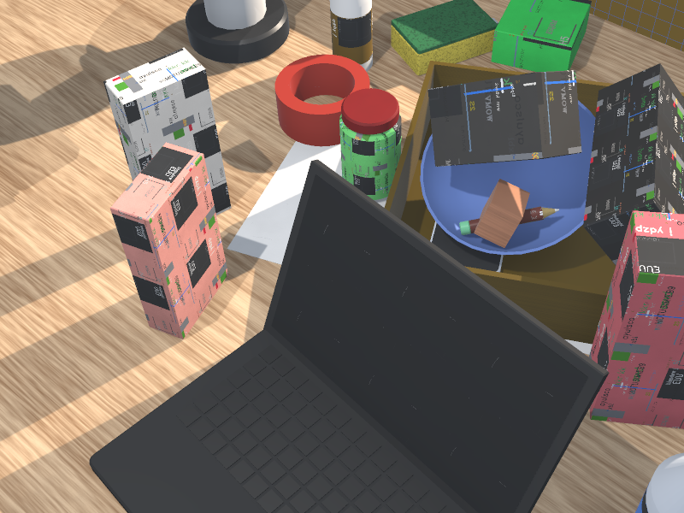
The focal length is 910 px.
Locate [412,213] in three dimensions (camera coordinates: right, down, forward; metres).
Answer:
(0.076, -0.046, 0.975)

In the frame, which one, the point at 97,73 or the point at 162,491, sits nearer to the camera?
the point at 162,491

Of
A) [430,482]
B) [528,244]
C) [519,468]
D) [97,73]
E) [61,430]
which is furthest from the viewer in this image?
[97,73]

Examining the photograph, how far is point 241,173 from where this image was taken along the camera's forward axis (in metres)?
1.029

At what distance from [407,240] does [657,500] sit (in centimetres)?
26.3

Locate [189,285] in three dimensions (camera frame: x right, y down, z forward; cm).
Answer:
(-14.4, 2.8, 85.6)

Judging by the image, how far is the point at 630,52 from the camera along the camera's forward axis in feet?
3.765

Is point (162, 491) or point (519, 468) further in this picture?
point (162, 491)

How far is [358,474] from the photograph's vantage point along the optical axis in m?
0.765

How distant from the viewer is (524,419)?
67.8 centimetres

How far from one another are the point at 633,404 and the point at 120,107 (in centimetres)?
52.8

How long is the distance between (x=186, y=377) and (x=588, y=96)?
53.4 cm

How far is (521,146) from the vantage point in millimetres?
843

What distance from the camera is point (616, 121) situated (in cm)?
86.1

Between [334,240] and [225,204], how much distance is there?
244 millimetres

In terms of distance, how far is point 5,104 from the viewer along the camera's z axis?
1125 millimetres

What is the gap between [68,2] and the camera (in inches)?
49.91

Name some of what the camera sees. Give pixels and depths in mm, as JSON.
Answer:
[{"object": "box", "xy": [634, 156], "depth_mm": 810}]
